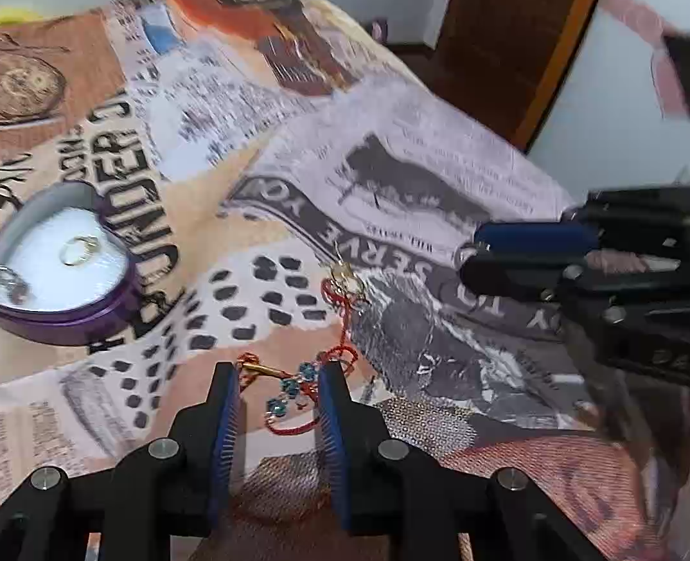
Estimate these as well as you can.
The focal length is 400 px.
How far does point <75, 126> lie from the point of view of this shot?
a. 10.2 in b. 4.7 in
a

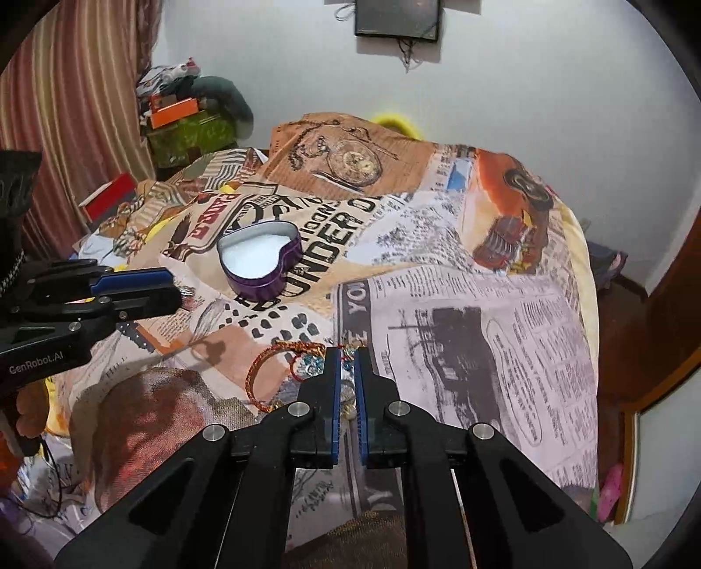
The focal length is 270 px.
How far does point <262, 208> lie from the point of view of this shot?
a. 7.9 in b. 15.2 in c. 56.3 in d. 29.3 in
b

